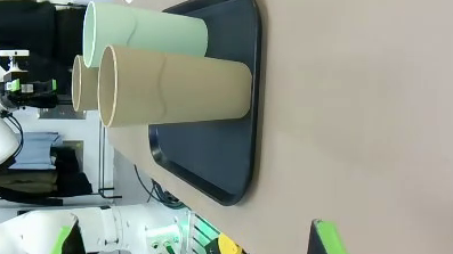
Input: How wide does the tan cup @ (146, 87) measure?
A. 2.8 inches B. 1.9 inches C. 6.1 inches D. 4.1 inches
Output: A
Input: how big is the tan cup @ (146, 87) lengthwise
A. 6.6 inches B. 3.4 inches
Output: A
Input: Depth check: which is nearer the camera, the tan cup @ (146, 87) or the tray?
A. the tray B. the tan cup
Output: B
